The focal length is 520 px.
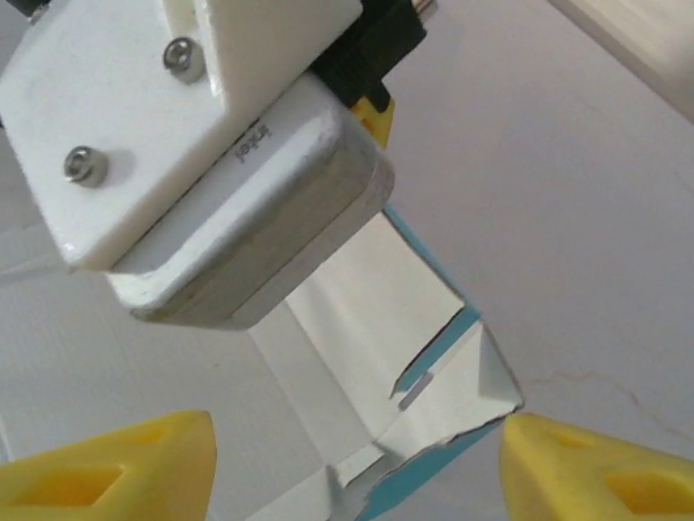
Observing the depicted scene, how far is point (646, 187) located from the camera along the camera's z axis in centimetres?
38.5

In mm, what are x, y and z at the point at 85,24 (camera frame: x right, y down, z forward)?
(-38, -34, 74)

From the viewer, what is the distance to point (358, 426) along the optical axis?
27.5cm

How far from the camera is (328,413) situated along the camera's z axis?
0.908 feet

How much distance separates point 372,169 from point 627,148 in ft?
1.333

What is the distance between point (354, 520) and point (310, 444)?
0.137ft

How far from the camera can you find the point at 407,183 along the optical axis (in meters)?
0.364

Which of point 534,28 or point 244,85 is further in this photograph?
point 534,28

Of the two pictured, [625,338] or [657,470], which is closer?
[657,470]

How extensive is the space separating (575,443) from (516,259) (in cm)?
27.4

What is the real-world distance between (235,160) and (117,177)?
1.6 centimetres

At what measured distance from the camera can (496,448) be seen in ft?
0.903

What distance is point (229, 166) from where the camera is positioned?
2.55 inches

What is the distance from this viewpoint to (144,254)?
6.8cm

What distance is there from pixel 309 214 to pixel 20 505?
0.166 feet

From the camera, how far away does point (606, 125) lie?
41.7 centimetres

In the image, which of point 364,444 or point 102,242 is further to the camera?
point 364,444

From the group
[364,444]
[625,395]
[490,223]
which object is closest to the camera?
[364,444]

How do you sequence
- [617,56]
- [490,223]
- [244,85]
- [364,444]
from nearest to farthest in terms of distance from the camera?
[244,85]
[364,444]
[490,223]
[617,56]

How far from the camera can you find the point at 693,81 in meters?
0.437

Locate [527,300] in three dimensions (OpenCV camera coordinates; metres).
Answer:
(0.114, 0.025, 0.324)

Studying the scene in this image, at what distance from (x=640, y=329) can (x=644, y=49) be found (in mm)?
290

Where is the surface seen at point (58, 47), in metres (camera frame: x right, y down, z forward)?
(-0.043, -0.032, 0.076)
